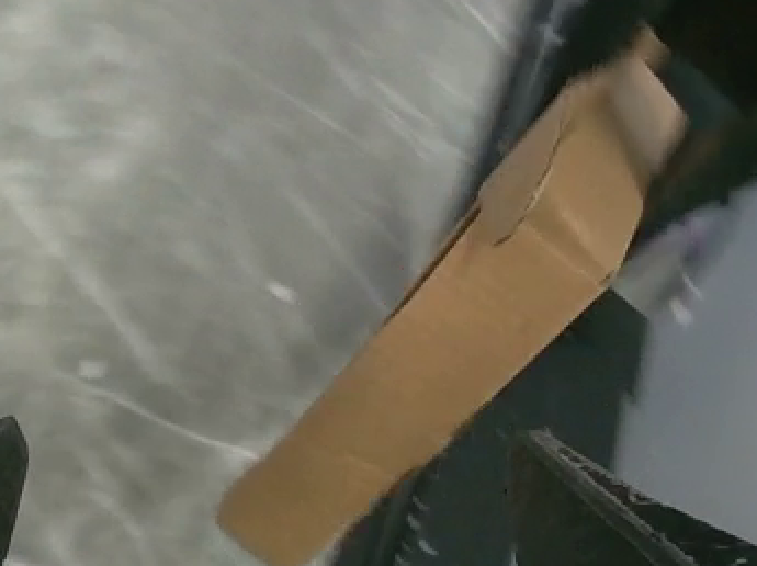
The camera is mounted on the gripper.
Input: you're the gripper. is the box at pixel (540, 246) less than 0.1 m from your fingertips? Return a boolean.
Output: true
